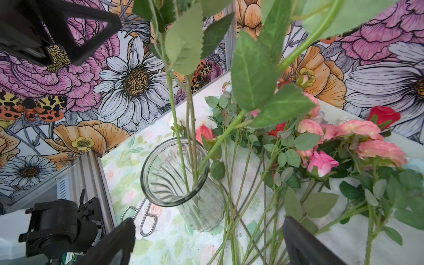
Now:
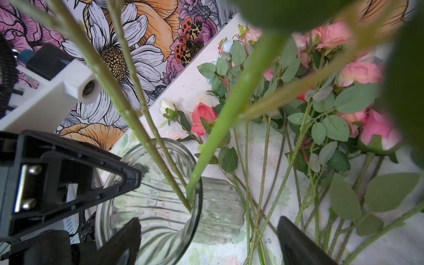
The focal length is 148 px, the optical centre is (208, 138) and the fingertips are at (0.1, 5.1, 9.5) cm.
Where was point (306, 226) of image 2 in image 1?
[267, 224]
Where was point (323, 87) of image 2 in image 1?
[288, 130]
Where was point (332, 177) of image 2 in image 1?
[287, 189]
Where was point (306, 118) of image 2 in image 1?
[275, 148]
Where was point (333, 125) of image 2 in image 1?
[291, 156]
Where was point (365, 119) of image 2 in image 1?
[311, 156]
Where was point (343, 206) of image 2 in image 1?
[292, 210]
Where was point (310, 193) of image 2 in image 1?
[273, 200]
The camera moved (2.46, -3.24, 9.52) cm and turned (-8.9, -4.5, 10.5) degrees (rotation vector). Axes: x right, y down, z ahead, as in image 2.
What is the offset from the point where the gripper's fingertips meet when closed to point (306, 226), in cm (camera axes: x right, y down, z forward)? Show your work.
In image 1: (267, 224)
Lens distortion: small
Corrected for the turn = (267, 224) rotated by (8.9, 4.5, -10.5) degrees = (289, 186)
Shift in y = 186 - 226 = -40 px
Pixels from centre = 186 - 138 = 48 px
Depth = (focal length * move down - pixels from centre * move ahead) / shift = (148 * (-3.24) - 48 * 9.52) / (-40) = (-479.52 - 456.96) / (-40) = -936.48 / (-40) = 23.4 cm
Right of the camera ≈ 15.6 cm
Down from the camera ≈ 12.9 cm
From the fingertips = (right, down, depth) - fingertips = (15.6, 12.9, 23.4) - (0.1, 5.1, 9.5) = (15.5, 7.8, 13.9) cm
Would closing now pinch that exact spot? no
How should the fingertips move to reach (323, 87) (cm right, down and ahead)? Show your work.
In image 1: (288, 130)
Lens distortion: small
Corrected for the turn = (288, 130) rotated by (8.9, 4.5, -10.5) degrees = (301, 89)
Shift in x = 301 - 323 = -22 px
Pixels from centre = 301 - 208 = 93 px
Depth = (focal length * move right - pixels from centre * move ahead) / shift = (148 * 2.46 - 93 * 9.52) / (-22) = (364.08 - 885.36) / (-22) = -521.28 / (-22) = 23.7 cm
Right of the camera ≈ 18.4 cm
Down from the camera ≈ -7.6 cm
From the fingertips = (right, down, depth) - fingertips = (18.4, -7.6, 23.7) - (0.1, 5.1, 9.5) = (18.3, -12.7, 14.2) cm
Would closing now pinch that exact spot? no
